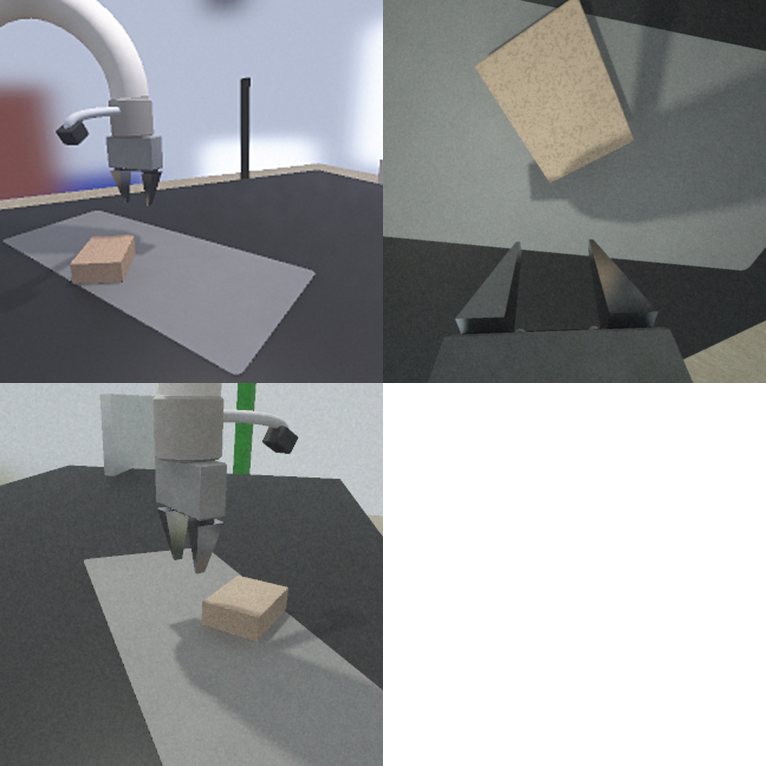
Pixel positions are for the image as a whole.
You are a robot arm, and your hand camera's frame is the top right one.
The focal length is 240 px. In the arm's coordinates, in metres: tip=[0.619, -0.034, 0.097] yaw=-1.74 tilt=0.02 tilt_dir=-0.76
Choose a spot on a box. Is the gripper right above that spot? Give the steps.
Box: at (558, 92)
Where the gripper would land: (552, 186)
Offset right in the picture: about 0.007 m
Offset up in the picture: about 0.097 m
Picture right, in the arm's axes = (cos(yaw), sin(yaw)) = (cos(-1.74), sin(-1.74)) = (-0.168, -0.986)
Picture up, in the arm's axes = (-sin(yaw), cos(yaw)) = (0.986, -0.168)
Move = offset right * picture right + offset up * picture up = 0.007 * (-0.168, -0.986) + 0.097 * (0.986, -0.168) = (0.094, -0.023) m
Goal = tip + move = (0.619, -0.034) + (0.094, -0.023) = (0.713, -0.057) m
Distance to move = sqrt(0.094^2 + (-0.023)^2) = 0.097 m
Lined up (within 0.02 m)? 0.097 >= 0.02, so no
